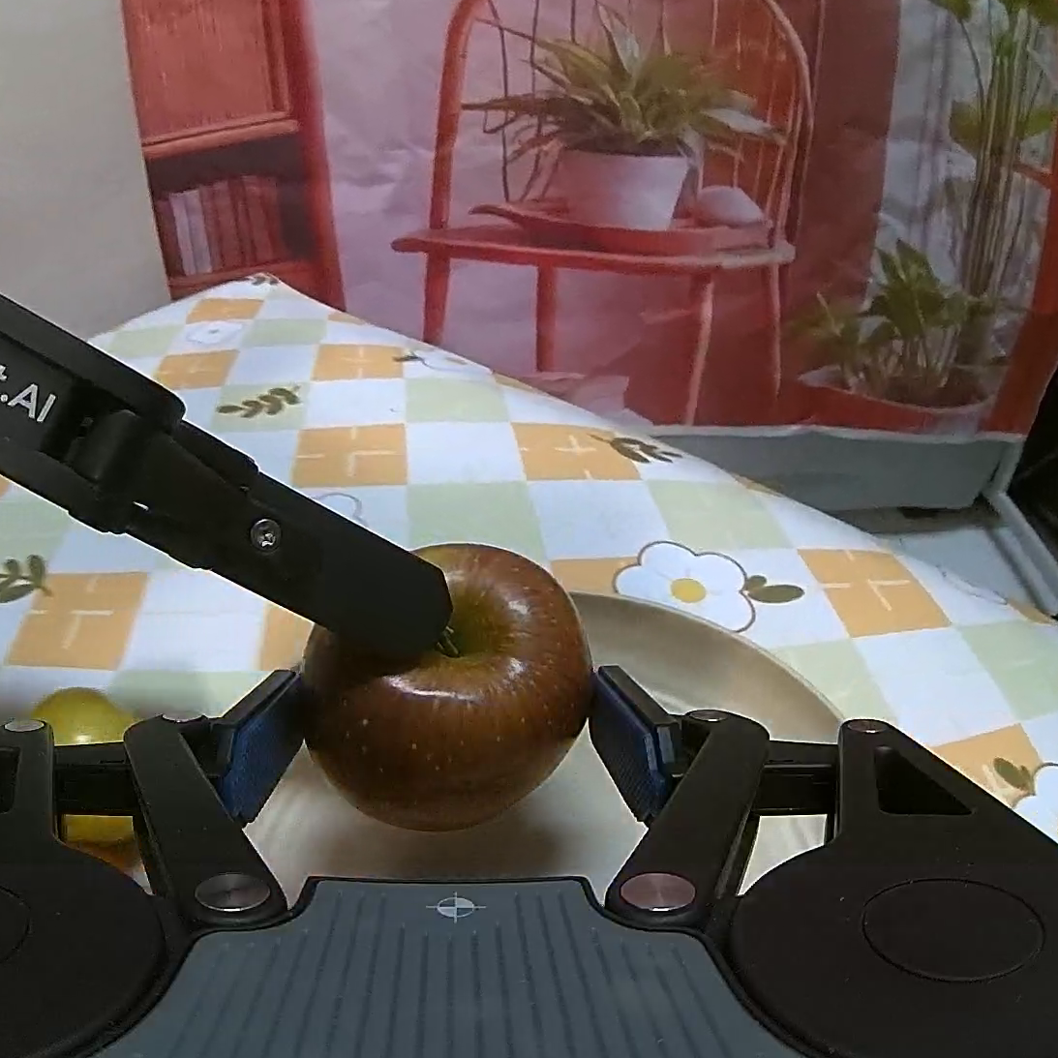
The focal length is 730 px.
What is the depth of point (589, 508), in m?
0.310
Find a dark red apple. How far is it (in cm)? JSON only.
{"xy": [451, 695], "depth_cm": 11.8}
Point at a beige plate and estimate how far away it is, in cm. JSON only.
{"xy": [731, 687], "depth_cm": 20.3}
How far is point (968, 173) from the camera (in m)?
0.639
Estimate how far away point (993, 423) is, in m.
0.843
